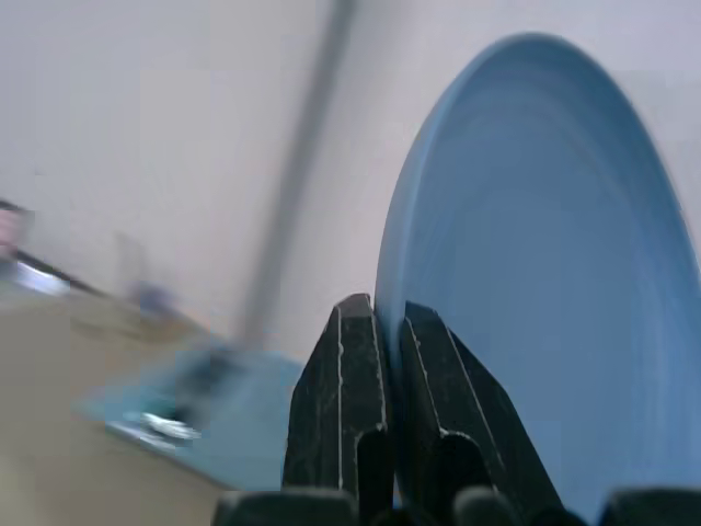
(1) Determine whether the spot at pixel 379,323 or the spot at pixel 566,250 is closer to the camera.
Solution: the spot at pixel 379,323
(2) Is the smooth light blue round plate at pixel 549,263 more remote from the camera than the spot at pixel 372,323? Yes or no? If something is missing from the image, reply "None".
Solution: yes
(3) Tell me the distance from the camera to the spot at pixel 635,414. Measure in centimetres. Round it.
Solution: 17 cm
